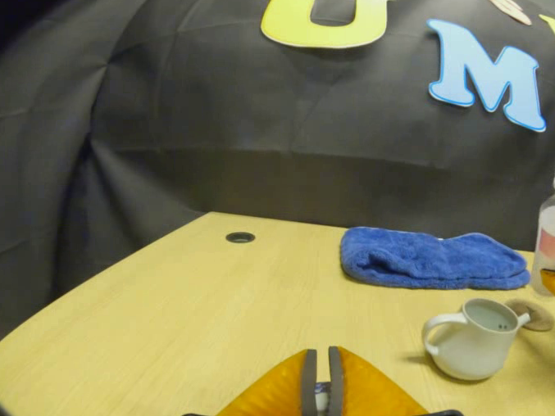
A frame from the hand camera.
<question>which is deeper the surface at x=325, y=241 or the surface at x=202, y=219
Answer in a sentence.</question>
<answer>The surface at x=202, y=219 lies farther out.</answer>
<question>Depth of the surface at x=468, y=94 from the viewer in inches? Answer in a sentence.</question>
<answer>That's 18.5 inches.</answer>
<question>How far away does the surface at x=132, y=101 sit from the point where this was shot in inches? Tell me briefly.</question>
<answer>Roughly 22.2 inches from the viewpoint.</answer>
